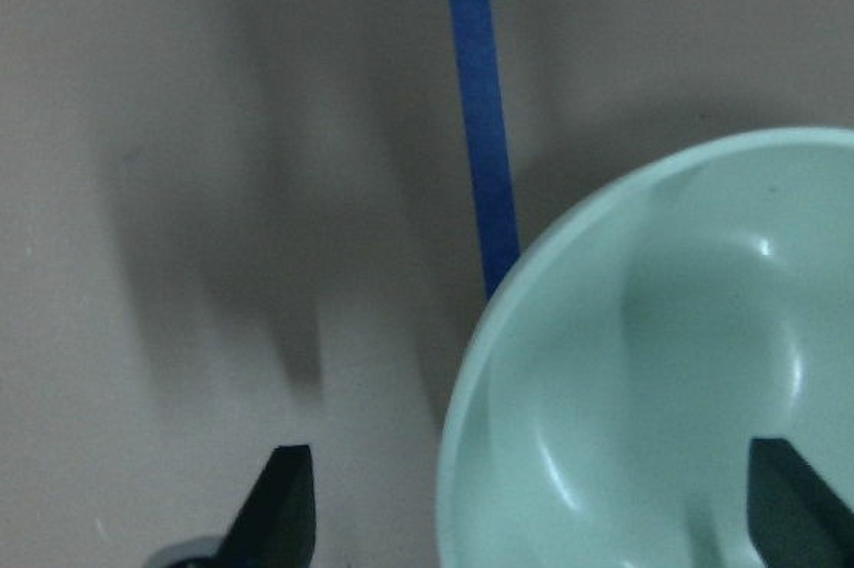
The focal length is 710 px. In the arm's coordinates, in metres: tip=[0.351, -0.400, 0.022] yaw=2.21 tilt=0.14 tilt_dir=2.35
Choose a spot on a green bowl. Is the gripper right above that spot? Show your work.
Green bowl: pixel (759, 284)
Spot straight below the gripper: (515, 433)
Error right in the picture: about 0.064 m
Error up in the picture: about 0.033 m
Picture right, in the arm's axes = (cos(yaw), sin(yaw)) = (cos(2.21), sin(2.21)) = (-0.597, 0.803)
Picture up, in the arm's axes = (-sin(yaw), cos(yaw)) = (-0.803, -0.597)
Move = error right * picture right + error up * picture up = 0.064 * (-0.597, 0.803) + 0.033 * (-0.803, -0.597) = (-0.065, 0.032) m
Target = tip + move = (0.351, -0.400) + (-0.065, 0.032) = (0.286, -0.368) m
Distance to move = sqrt((-0.065)^2 + 0.032^2) = 0.072 m
Lined up (within 0.02 m)? 0.072 >= 0.02, so no
